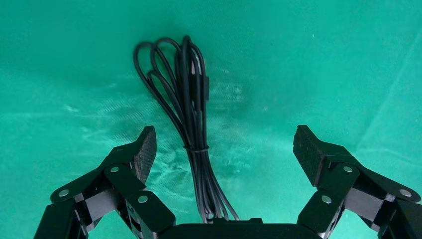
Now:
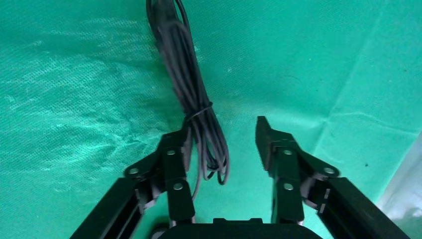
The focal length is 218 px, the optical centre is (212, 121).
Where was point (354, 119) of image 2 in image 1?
[380, 155]
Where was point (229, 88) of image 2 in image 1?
[263, 125]
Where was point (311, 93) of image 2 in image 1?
[338, 130]
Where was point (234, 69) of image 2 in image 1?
[270, 108]
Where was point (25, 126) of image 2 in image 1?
[91, 151]
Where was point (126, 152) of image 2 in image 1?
[169, 178]
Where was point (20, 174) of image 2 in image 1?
hidden
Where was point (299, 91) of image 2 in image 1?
[327, 128]
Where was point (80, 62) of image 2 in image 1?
[142, 100]
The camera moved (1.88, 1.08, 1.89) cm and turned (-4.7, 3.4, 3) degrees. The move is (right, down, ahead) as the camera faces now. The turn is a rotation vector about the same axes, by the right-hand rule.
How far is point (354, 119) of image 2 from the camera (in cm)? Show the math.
Match in image 1: (380, 155)
Lens distortion: small
Corrected for the turn = (380, 155) rotated by (4.7, -3.4, -3) degrees = (360, 128)
Shift in y = 128 - 119 = 9 px, too small to triangulate
Estimated depth ≈ 21.9 cm
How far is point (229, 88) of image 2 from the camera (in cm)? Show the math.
Match in image 1: (263, 125)
Lens distortion: small
Corrected for the turn = (263, 125) rotated by (4.7, -3.4, -3) degrees = (249, 105)
Shift in x = 249 - 229 = 20 px
Pixels from centre = 249 - 212 = 37 px
Depth = (focal length × move right - pixels from centre × move ahead) / shift = (218 × 1.88 - 37 × 1.89) / 20 = (409.84 - 69.93) / 20 = 339.91 / 20 = 17.0 cm
